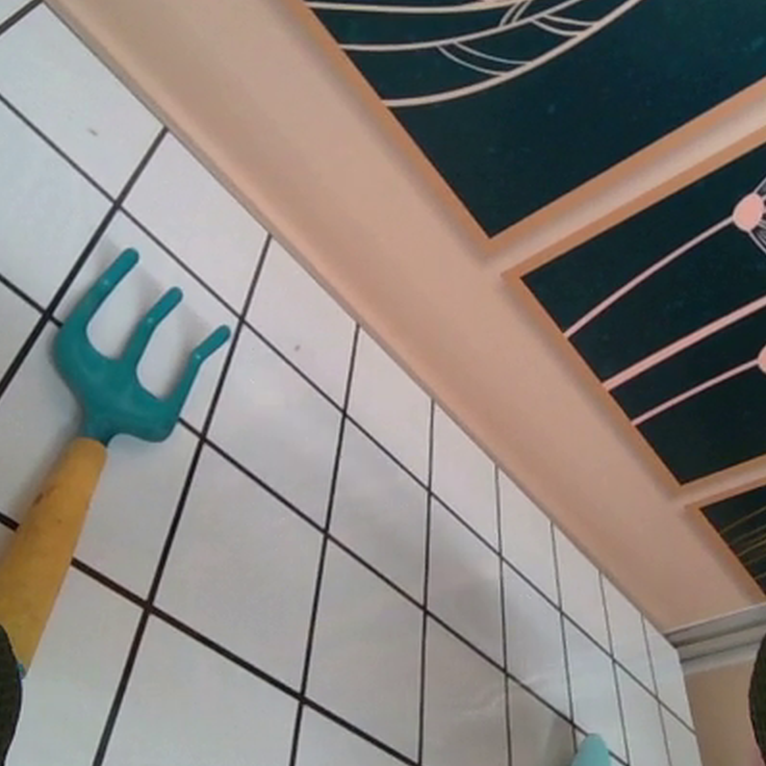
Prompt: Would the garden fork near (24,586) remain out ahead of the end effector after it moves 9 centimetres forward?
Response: yes

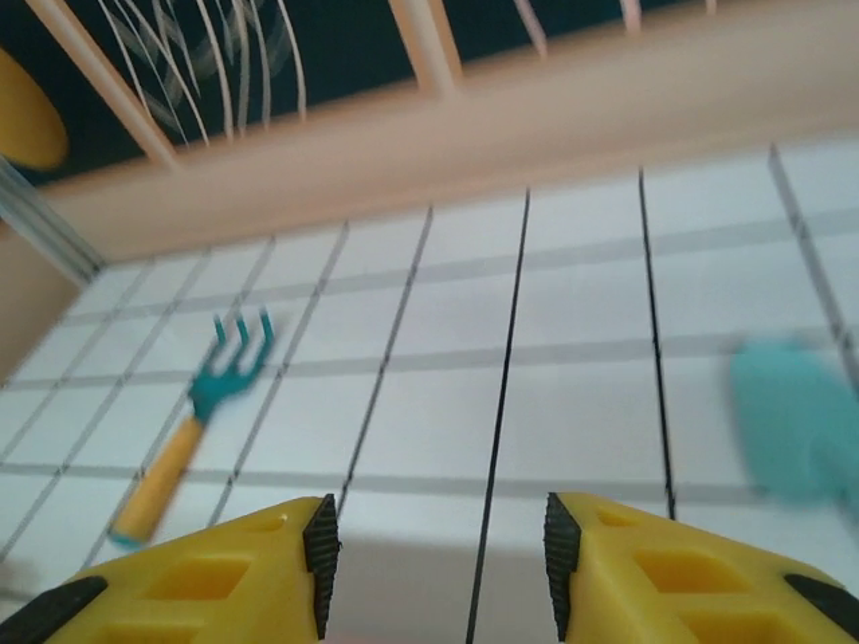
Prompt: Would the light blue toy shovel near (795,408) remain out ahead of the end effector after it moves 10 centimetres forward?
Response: yes

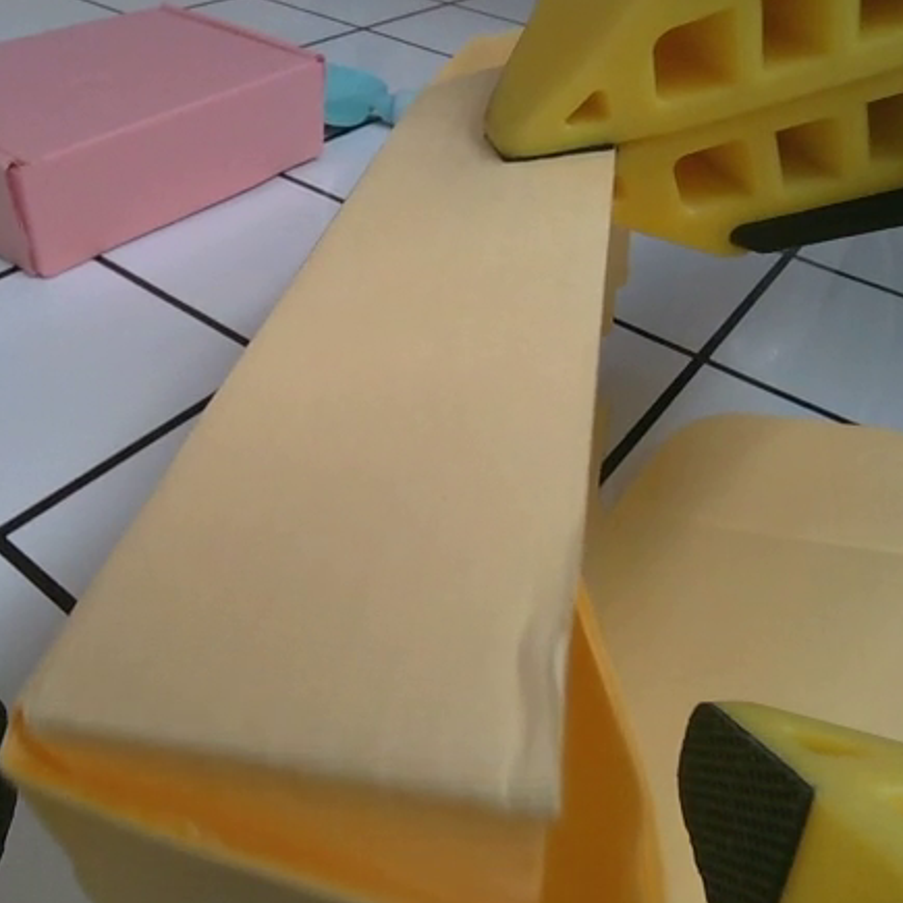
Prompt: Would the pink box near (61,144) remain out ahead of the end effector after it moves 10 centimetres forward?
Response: yes

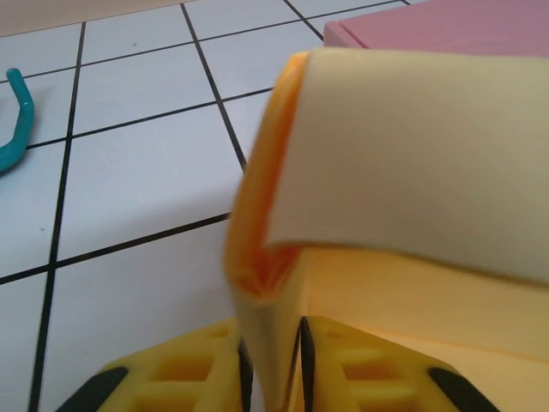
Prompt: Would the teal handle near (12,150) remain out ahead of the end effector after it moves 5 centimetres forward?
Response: yes

